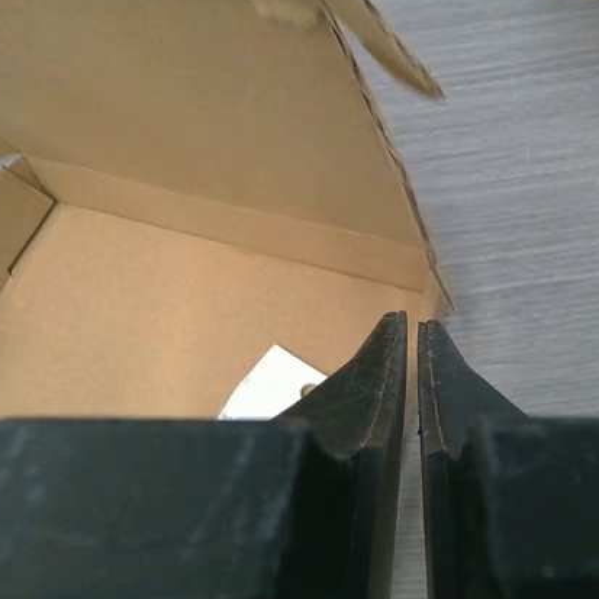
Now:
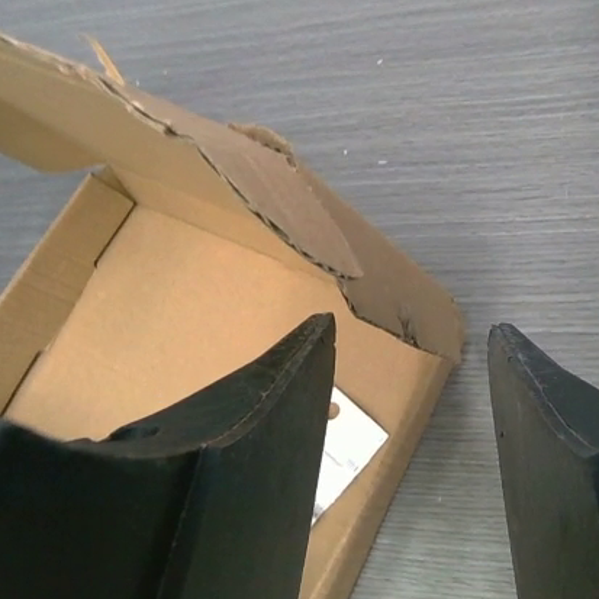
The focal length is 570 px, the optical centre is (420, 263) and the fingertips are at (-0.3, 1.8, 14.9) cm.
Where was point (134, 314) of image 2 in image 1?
[64, 322]
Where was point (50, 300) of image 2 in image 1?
out of view
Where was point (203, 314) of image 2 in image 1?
[149, 310]
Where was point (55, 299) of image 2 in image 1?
out of view
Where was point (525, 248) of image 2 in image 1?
[495, 207]
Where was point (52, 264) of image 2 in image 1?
out of view
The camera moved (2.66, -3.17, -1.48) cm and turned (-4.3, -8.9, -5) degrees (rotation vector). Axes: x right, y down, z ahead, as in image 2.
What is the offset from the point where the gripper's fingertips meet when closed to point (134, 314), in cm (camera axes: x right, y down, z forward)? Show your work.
Match in image 1: (64, 322)
Lens distortion: small
With the camera's turn undone = (64, 322) rotated by (4.3, 8.9, 5) degrees = (176, 251)
Shift in y = 251 - 314 = -63 px
Pixels from centre = 251 - 263 = -12 px
Depth = (focal length · move down - pixels from centre · move ahead) / shift = (570 · (-3.17) - (-12) · (-1.48)) / (-63) = (-1806.9 - 17.76) / (-63) = -1824.66 / (-63) = 29.0 cm
Right of the camera = (x - centre x) · depth / focal length = (134 - 420) · 29.0 / 570 = -14.6 cm
Down from the camera = (y - centre y) · depth / focal length = (314 - 263) · 29.0 / 570 = 2.6 cm
Offset = (right, down, depth) - fingertips = (-14.6, 2.6, 29.0) - (-0.3, 1.8, 14.9) = (-14.3, 0.8, 14.1) cm
Between the fingers? no
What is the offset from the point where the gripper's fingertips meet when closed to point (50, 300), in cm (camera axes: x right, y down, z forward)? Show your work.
Match in image 1: out of view, so can't triangulate
Depth ≈ 28.1 cm
Right of the camera ≈ -18.5 cm
Down from the camera ≈ 1.9 cm
Offset = (right, down, depth) - fingertips = (-18.5, 1.9, 28.1) - (-0.3, 1.8, 14.9) = (-18.2, 0.1, 13.2) cm
Between the fingers? no
